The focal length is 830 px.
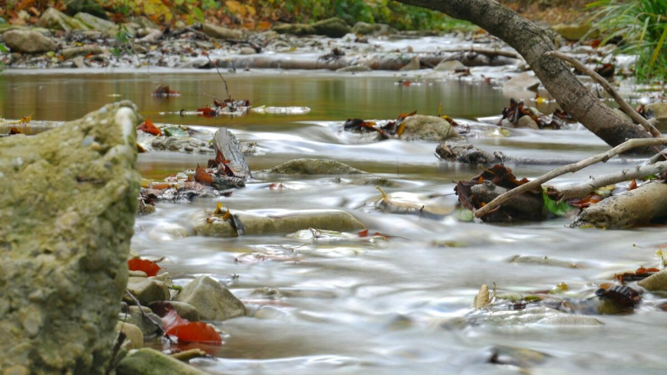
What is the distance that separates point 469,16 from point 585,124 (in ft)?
3.45

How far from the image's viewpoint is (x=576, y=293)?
2850 millimetres

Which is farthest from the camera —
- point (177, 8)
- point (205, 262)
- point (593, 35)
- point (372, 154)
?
point (177, 8)

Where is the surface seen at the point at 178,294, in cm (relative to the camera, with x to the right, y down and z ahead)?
(-48, 33, 258)

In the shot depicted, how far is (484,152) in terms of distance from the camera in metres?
5.91

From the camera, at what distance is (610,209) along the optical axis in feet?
12.7

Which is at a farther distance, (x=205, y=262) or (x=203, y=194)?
(x=203, y=194)

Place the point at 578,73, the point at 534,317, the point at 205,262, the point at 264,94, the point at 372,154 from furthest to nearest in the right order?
the point at 578,73, the point at 264,94, the point at 372,154, the point at 205,262, the point at 534,317

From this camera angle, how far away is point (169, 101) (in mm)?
10250

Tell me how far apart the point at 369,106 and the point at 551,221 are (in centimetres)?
597

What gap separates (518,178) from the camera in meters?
5.30

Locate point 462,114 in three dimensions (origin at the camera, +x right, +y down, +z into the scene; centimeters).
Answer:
(139, -79, 897)

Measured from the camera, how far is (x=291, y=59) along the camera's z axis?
60.3ft

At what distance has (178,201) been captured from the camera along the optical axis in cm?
440

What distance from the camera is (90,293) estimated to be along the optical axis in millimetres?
1508

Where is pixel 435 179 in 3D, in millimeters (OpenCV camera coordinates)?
(643, -49, 5238)

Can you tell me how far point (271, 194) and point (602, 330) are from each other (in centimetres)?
250

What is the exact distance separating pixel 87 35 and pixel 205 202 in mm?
16583

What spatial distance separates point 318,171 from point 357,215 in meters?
1.28

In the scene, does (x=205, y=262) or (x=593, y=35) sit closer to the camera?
(x=205, y=262)

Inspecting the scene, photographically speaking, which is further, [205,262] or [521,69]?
[521,69]

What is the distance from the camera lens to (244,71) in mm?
17438

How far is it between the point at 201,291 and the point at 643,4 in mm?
7997
